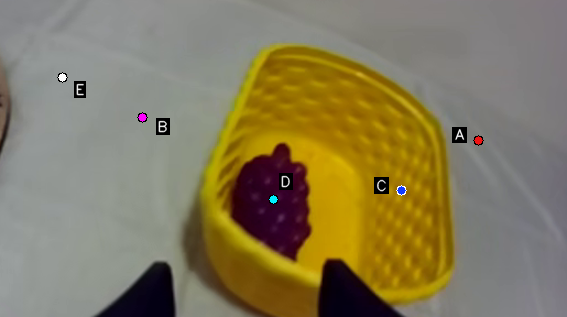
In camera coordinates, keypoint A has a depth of 0.557 meters.
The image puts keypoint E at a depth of 0.375 meters.
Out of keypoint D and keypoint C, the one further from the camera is keypoint C.
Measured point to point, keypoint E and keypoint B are 0.096 meters apart.
